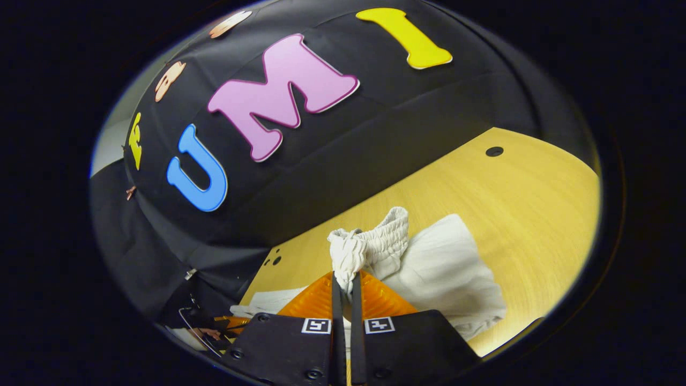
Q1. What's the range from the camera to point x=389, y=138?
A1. 426 mm

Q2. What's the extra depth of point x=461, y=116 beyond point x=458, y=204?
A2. 107 mm

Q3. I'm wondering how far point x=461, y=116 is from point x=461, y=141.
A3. 102 mm

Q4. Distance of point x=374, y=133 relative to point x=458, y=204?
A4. 283 mm

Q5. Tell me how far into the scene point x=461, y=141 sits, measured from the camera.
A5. 445 mm

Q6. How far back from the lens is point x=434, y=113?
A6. 384 mm

